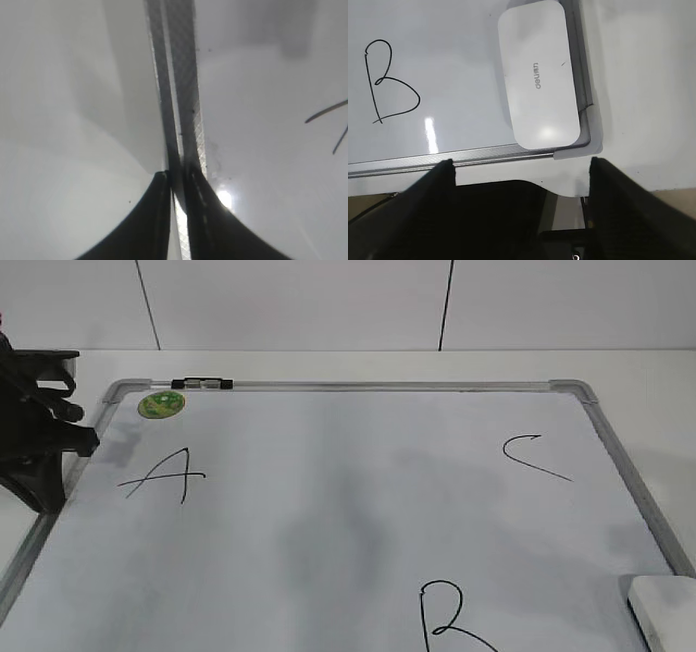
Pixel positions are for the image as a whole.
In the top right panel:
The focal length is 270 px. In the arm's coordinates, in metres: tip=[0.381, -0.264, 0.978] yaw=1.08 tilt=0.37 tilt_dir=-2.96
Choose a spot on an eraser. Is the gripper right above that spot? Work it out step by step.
Eraser: pixel (538, 76)
Spot straight below the gripper: (549, 130)
Offset right in the image ≈ -0.011 m
Offset up in the image ≈ 0.048 m
Image right, in the arm's axes = (cos(yaw), sin(yaw)) = (cos(1.08), sin(1.08)) = (0.471, 0.882)
Image up, in the arm's axes = (-sin(yaw), cos(yaw)) = (-0.882, 0.471)
Move = offset right × image right + offset up × image up = -0.011 × (0.471, 0.882) + 0.048 × (-0.882, 0.471) = (-0.048, 0.013) m
Target = tip + move = (0.381, -0.264) + (-0.048, 0.013) = (0.333, -0.251) m
Length of the move = √((-0.048)² + 0.013²) = 0.050 m
Lined up (within 0.02 m)? 0.050 ≥ 0.02, so no
